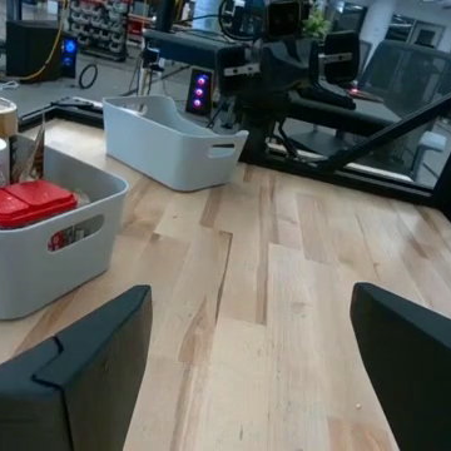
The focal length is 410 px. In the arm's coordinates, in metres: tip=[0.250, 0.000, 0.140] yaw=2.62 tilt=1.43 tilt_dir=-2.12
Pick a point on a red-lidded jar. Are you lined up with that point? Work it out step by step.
Red-lidded jar: at (16, 206)
Going straight down, the gripper lands: below the picture
Gap right in the picture ≈ -0.134 m
Gap up in the picture ≈ 0.162 m
Picture right, in the arm's axes = (cos(yaw), sin(yaw)) = (cos(2.62), sin(2.62)) = (-0.867, 0.498)
Picture up, in the arm's axes = (-sin(yaw), cos(yaw)) = (-0.498, -0.867)
Move = gap right × picture right + gap up × picture up = -0.134 × (-0.867, 0.498) + 0.162 × (-0.498, -0.867) = (0.036, -0.207) m
Target = tip + move = (0.250, 0.000) + (0.036, -0.207) = (0.286, -0.207) m
Length of the move = √(0.036² + (-0.207)²) = 0.210 m
Lined up (within 0.02 m)? 0.210 ≥ 0.02, so no
